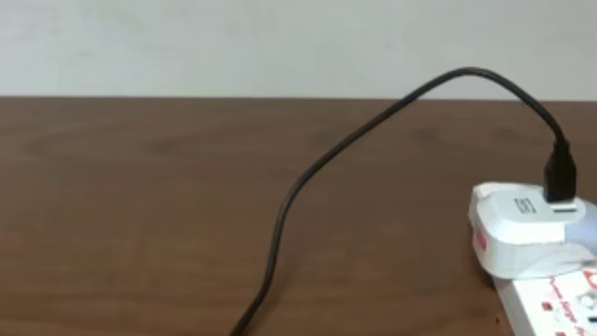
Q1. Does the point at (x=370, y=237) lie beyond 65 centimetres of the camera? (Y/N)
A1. N

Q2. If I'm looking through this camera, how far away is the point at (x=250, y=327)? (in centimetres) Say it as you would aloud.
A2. Thirty-four centimetres

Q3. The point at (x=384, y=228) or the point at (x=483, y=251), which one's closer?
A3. The point at (x=483, y=251)

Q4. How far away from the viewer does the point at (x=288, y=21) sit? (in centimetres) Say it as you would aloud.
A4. Fifty-nine centimetres

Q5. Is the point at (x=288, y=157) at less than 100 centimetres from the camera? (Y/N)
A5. Y

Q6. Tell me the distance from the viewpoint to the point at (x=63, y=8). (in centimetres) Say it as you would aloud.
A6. Fifty-eight centimetres

